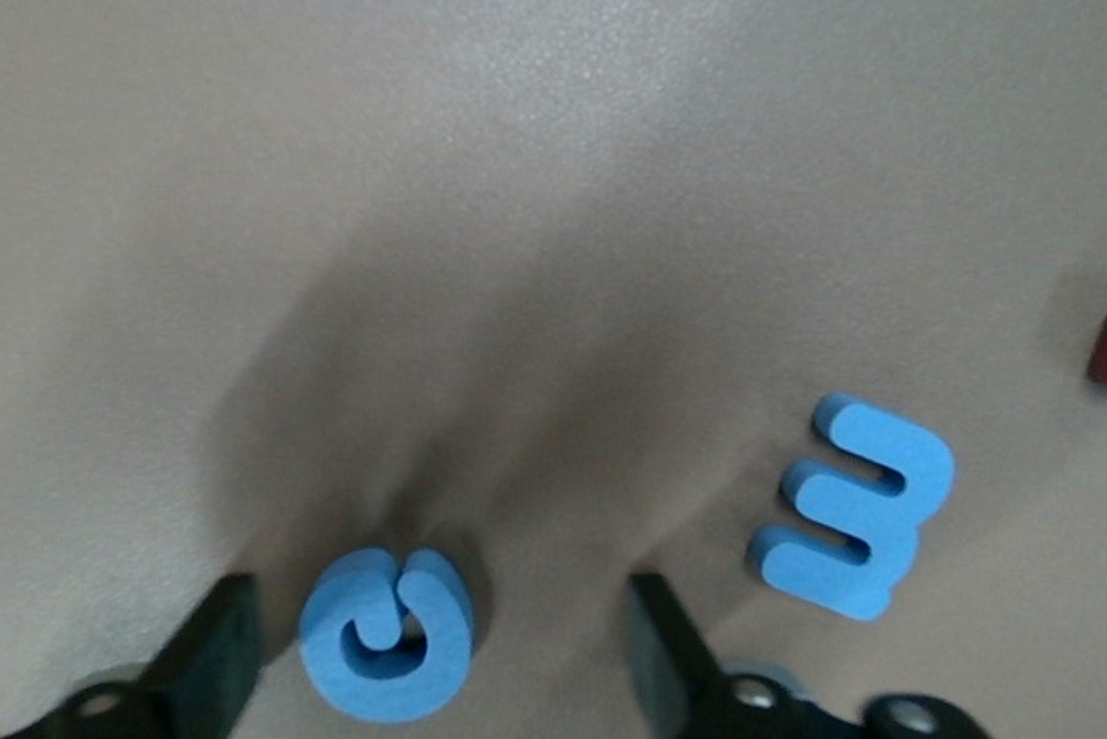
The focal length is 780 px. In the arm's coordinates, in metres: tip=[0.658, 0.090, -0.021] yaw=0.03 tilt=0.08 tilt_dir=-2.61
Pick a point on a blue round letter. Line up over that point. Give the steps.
Blue round letter: at (387, 635)
Going straight down, the gripper lands at: (444, 595)
Gap right in the image ~ -0.006 m
Gap up in the image ~ 0.007 m (as if seen from straight overhead; perspective puts the point's pixel below the landing spot)
Image right, in the arm's axes = (cos(yaw), sin(yaw)) = (cos(0.03), sin(0.03)) = (1.000, 0.030)
Image up, in the arm's axes = (-sin(yaw), cos(yaw)) = (-0.030, 1.000)
Move = gap right * image right + gap up * image up = -0.006 * (1.000, 0.030) + 0.007 * (-0.030, 1.000) = (-0.006, 0.007) m
New position = tip + move = (0.658, 0.090) + (-0.006, 0.007) = (0.652, 0.097) m
Distance to move = sqrt((-0.006)**2 + 0.007**2) = 0.009 m
Lined up before moving (within 0.02 m)? 0.009 < 0.02, so yes
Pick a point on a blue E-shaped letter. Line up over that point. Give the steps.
Blue E-shaped letter: at (855, 507)
Going straight down, the gripper lands at: (444, 595)
Gap right in the image ~ 0.076 m
Gap up in the image ~ 0.030 m
Image right, in the arm's axes = (cos(yaw), sin(yaw)) = (cos(0.03), sin(0.03)) = (1.000, 0.030)
Image up, in the arm's axes = (-sin(yaw), cos(yaw)) = (-0.030, 1.000)
Move = gap right * image right + gap up * image up = 0.076 * (1.000, 0.030) + 0.030 * (-0.030, 1.000) = (0.075, 0.032) m
New position = tip + move = (0.658, 0.090) + (0.075, 0.032) = (0.733, 0.122) m
Distance to move = sqrt(0.075**2 + 0.032**2) = 0.082 m
Lined up before moving (within 0.02 m)? 0.082 >= 0.02, so no
